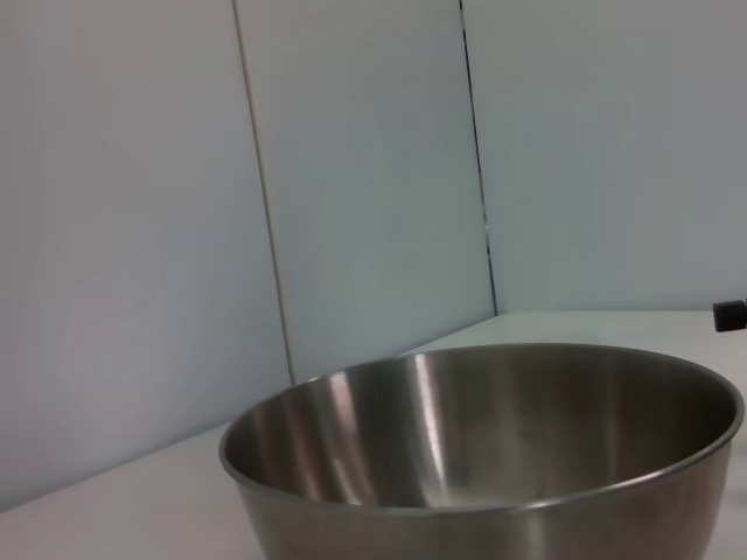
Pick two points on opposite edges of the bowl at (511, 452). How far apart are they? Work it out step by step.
Real size ≈ 20.0 cm
Edges: (221, 452), (728, 452)
Apparent size = 728 - 221 = 507 px
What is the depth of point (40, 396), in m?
0.538
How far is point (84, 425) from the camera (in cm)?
56.3
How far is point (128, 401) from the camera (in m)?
0.588
